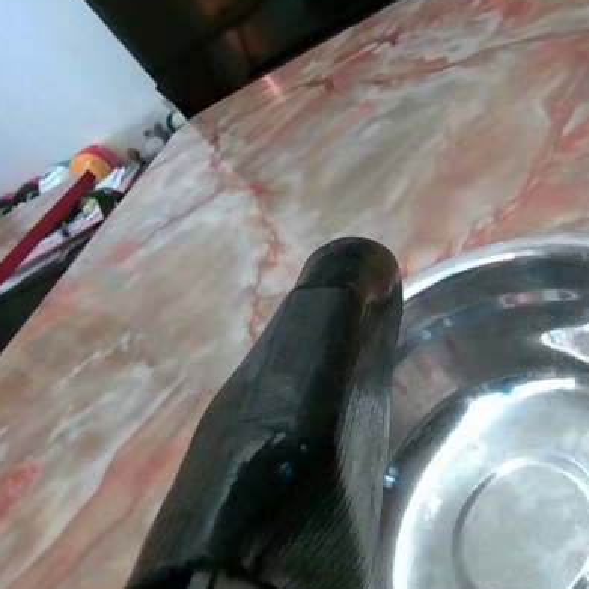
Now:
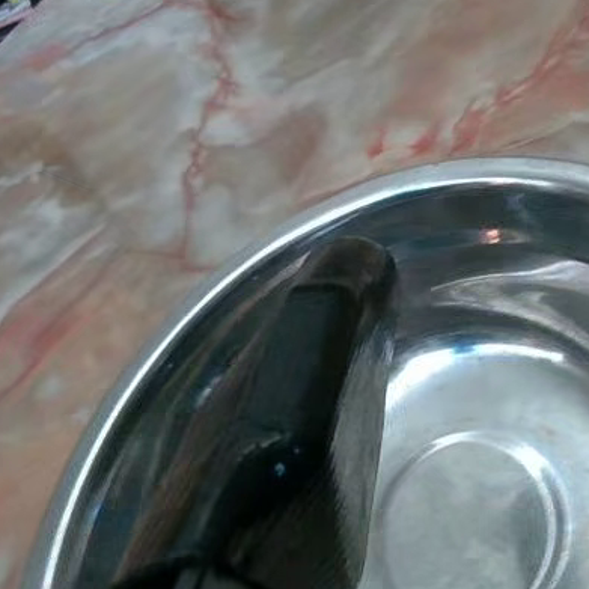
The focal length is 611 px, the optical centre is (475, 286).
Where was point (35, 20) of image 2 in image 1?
[112, 222]
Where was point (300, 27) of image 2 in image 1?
[330, 190]
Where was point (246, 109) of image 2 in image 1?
[293, 261]
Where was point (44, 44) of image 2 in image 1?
[121, 240]
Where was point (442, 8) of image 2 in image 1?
[443, 155]
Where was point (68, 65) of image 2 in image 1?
[143, 253]
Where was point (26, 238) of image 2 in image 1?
[123, 396]
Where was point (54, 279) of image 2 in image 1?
[150, 424]
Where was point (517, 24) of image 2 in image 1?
[504, 157]
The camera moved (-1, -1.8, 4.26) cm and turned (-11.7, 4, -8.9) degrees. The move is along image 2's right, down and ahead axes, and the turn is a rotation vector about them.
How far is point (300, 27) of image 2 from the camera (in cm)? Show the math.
Same point in image 1: (330, 190)
Lens distortion: small
Corrected for the turn = (330, 190) rotated by (11.7, -4, 8.9) degrees = (302, 26)
Parallax in x = 302 - 300 = 2 px, too small to triangulate
Depth by eye ≈ 36.2 cm
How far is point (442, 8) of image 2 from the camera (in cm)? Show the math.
Same point in image 1: (443, 155)
Lens distortion: small
Corrected for the turn = (443, 155) rotated by (11.7, -4, 8.9) degrees = (429, 9)
Parallax in x = 429 - 442 = -13 px
Pixels from centre = 429 - 475 = -46 px
Depth = (focal length · move right - pixels from centre · move ahead) / parallax = (611 · (-1) - (-46) · 4.26) / (-13) = (-611 - (-195.96)) / (-13) = -415.04 / (-13) = 31.9 cm
